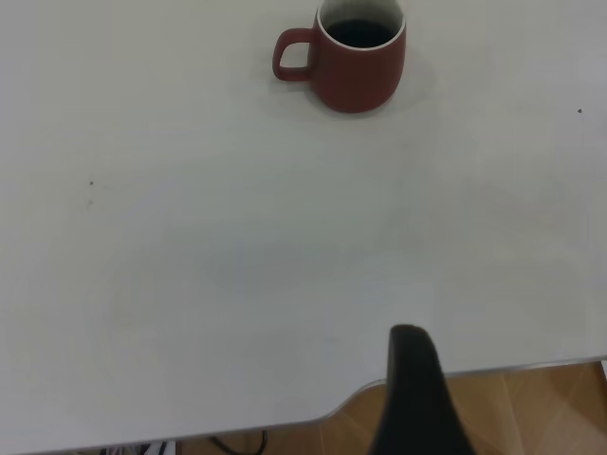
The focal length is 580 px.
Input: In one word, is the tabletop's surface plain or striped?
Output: Plain
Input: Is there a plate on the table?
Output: No, there isn't.
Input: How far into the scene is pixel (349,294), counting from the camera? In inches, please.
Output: The camera is 19.7 in from pixel (349,294).
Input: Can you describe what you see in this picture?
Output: A dark red mug sits near the far side of a pale table, with a brown floor and a blurry dark shape at the near edge.
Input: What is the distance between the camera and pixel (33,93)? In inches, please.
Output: It's roughly 22.9 in from the lens.
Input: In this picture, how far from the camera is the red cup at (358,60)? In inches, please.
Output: 20.0 in.
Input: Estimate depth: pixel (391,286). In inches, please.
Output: Pixel (391,286) sits about 19.8 in away.
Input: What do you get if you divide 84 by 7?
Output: Dividing 84 by 7 gives 12.
